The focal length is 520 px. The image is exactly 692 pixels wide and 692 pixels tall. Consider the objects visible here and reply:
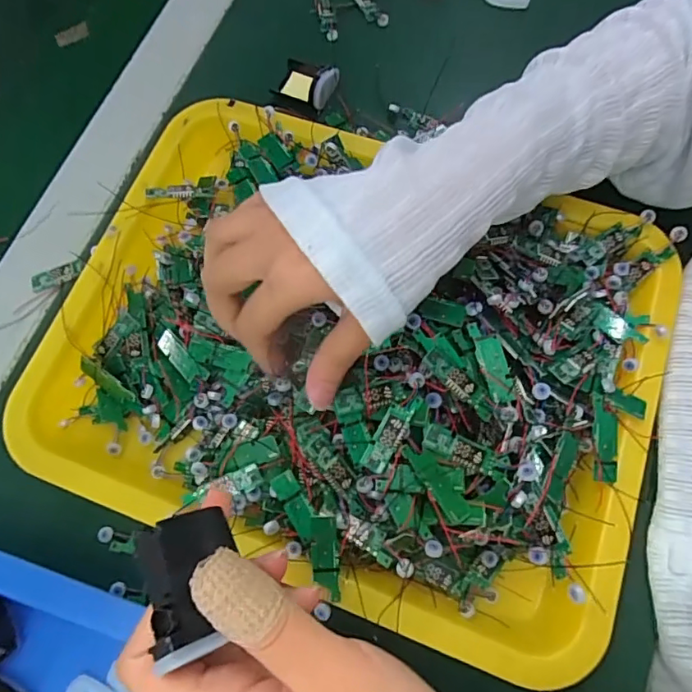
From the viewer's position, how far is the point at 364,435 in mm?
257

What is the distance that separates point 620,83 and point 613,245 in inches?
3.48

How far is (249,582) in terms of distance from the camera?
0.147 m

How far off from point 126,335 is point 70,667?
17.9 centimetres

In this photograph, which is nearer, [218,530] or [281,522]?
[218,530]

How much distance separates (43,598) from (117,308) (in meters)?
0.158

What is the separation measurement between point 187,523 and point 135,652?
3.9cm

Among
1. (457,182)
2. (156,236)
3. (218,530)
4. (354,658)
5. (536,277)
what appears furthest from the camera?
(156,236)

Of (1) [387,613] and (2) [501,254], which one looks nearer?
(1) [387,613]

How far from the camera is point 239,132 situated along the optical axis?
1.141 feet

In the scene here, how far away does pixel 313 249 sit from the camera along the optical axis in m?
0.208

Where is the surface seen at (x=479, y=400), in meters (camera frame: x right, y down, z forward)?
(0.065, 0.027, 0.255)

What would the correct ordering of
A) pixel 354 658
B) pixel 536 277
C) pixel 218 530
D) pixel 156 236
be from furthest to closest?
pixel 156 236 > pixel 536 277 > pixel 218 530 > pixel 354 658

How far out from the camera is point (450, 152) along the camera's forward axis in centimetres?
21.6

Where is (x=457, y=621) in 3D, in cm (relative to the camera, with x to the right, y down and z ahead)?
(5.3, 13.2, 24.8)

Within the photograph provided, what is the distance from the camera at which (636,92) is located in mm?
254

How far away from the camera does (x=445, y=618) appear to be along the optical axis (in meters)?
0.248

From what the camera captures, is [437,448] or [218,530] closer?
[218,530]

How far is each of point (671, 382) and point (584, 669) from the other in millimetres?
161

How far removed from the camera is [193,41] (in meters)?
0.463

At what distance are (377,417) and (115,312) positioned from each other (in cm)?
17.2

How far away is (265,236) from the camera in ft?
0.734

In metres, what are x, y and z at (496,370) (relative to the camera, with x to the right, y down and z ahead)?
(0.075, 0.012, 0.261)
